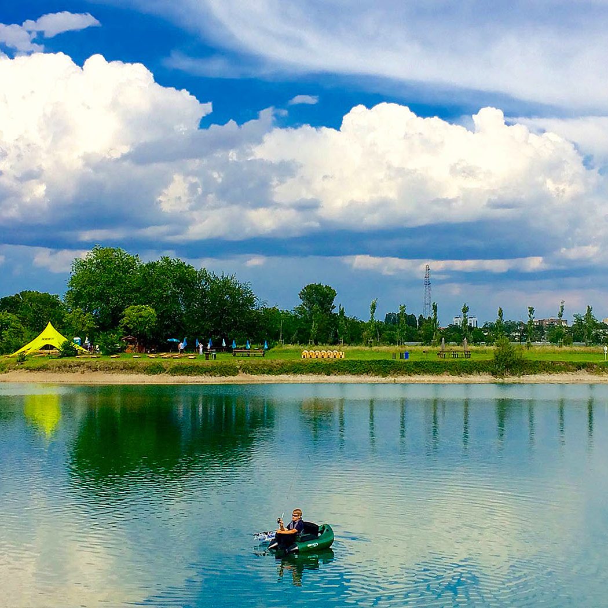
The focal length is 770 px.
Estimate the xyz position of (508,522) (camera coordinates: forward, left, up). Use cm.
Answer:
(3061, -815, -868)

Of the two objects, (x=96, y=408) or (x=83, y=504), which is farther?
(x=96, y=408)

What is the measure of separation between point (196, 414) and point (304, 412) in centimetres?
933

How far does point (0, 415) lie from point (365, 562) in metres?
48.0

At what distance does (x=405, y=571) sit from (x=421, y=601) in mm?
2411

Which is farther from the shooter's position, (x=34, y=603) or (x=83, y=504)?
(x=83, y=504)

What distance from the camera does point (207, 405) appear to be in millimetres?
72438

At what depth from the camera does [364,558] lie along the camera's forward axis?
84.7 feet

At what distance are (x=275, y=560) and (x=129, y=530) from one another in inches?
260

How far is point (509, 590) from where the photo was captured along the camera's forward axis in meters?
23.3

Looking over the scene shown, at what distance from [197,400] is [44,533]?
4827 cm

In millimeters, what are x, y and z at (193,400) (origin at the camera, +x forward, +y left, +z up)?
(77000, 11107, -9657)

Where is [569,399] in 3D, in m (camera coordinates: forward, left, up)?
(78.38, -27.07, -9.71)

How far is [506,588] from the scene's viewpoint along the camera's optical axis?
76.9ft

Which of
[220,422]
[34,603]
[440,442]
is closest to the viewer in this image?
[34,603]

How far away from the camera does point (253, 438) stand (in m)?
52.0

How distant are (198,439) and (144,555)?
83.1 feet

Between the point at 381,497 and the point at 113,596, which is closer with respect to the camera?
the point at 113,596

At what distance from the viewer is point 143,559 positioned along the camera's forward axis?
25844mm

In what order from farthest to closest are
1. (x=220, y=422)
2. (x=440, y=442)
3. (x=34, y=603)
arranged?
(x=220, y=422) > (x=440, y=442) > (x=34, y=603)

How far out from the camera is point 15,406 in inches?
2803

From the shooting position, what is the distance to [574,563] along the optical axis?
2597cm

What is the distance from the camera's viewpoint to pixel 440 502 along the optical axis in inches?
1312
